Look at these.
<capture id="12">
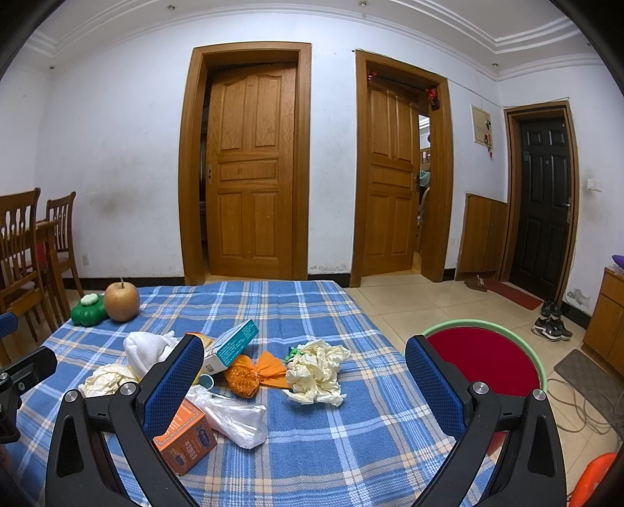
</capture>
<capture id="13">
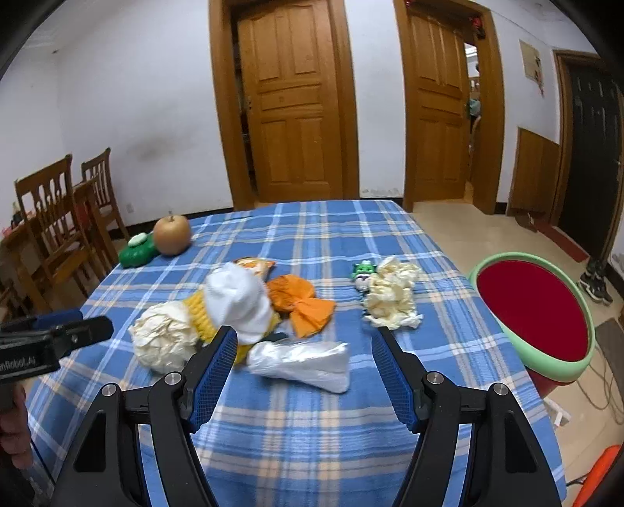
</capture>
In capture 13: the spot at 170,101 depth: 1281 millimetres
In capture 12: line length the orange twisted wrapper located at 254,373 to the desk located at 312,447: 95 millimetres
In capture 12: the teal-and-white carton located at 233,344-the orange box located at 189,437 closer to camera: The orange box
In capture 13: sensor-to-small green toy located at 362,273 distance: 250 millimetres
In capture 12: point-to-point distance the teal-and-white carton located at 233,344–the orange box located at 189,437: 113 millimetres
